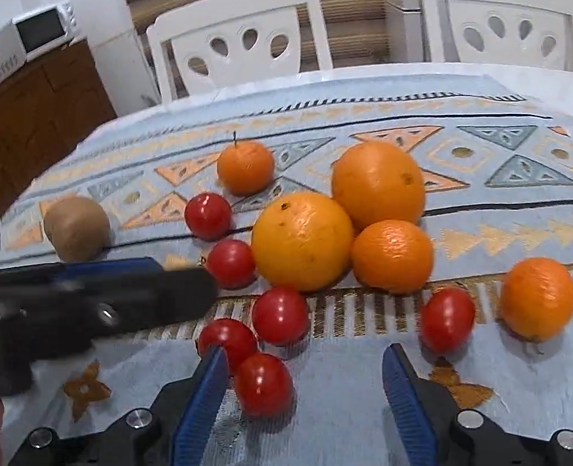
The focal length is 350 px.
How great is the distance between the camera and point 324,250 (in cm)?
17.0

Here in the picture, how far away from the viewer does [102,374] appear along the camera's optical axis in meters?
0.18

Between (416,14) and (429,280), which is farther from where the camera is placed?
(416,14)

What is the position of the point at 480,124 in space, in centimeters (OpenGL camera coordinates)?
(18.0, 10.7, -28.5)

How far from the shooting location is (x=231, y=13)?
615 mm

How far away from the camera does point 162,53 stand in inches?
25.99

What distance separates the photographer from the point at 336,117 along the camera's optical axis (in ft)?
1.11

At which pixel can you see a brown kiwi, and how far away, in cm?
[77, 228], 24.3 cm

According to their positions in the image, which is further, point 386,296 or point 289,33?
point 289,33

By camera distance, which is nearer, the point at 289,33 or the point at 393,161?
the point at 393,161

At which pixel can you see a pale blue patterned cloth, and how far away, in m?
(549, 396), 0.115 m

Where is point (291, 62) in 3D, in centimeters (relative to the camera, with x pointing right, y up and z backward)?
(0.7, 34.8, -65.7)

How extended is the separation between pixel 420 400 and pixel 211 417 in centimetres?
6.2

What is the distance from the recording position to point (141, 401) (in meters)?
0.16

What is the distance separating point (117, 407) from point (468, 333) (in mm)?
185

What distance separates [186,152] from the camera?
357mm

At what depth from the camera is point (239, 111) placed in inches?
16.91

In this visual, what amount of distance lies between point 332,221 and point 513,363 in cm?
11.5

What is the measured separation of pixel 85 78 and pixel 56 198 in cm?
150.1
